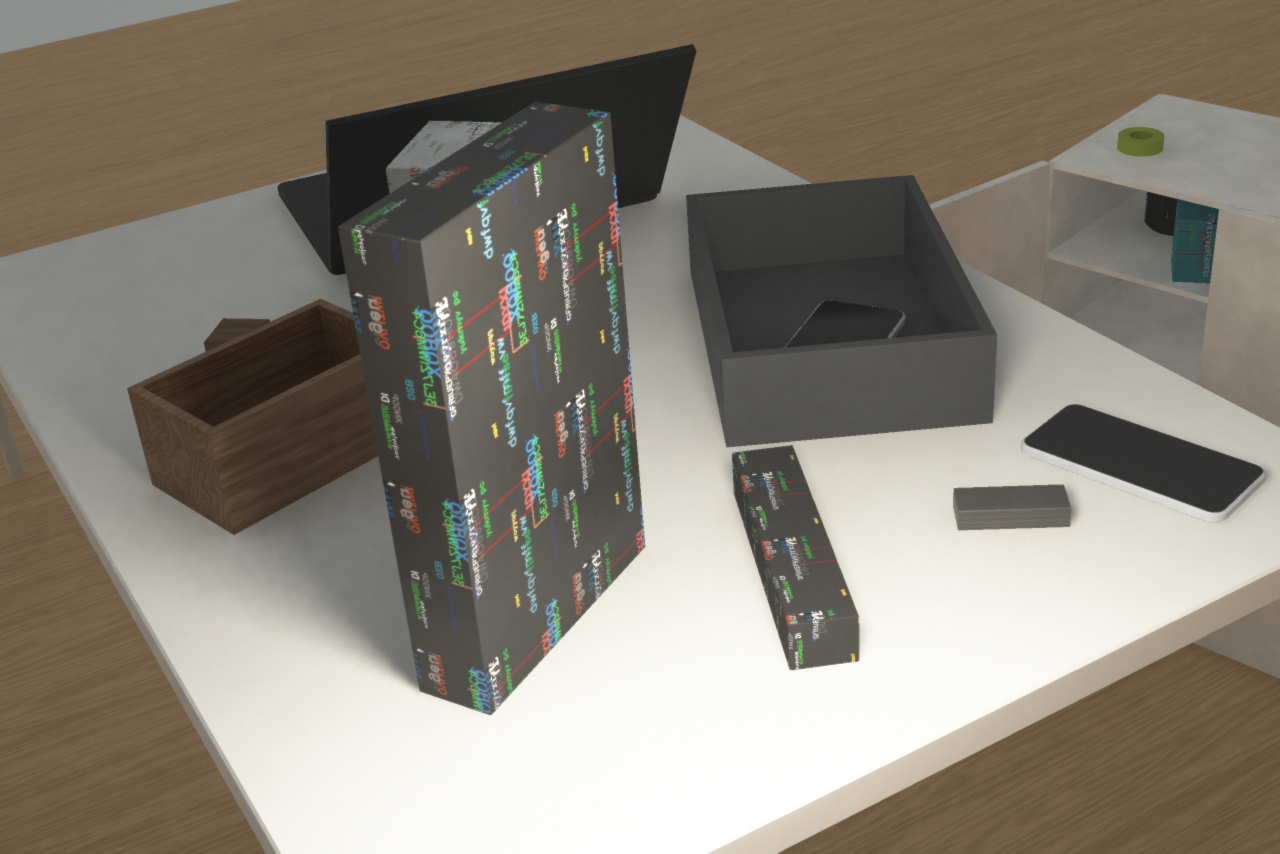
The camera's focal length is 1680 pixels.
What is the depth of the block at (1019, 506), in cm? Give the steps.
Real size ≈ 7.7 cm
Edge pixels: (954, 509), (1070, 505)
Size in pixels = √((1070 − 954)² + (509 − 505)²) = 116 px
Distance = focal length × real size / size in pixels = 1680 × 7.7 / 116 = 111.5 cm
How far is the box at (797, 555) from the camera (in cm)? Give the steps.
Real size ≈ 4.9 cm
Edge pixels: (758, 568), (831, 545)
Size in pixels = √((831 − 758)² + (568 − 545)²) = 77 px
Distance = focal length × real size / size in pixels = 1680 × 4.9 / 77 = 106.9 cm
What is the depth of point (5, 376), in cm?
142.4
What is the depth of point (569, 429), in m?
1.017
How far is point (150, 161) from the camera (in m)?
4.445
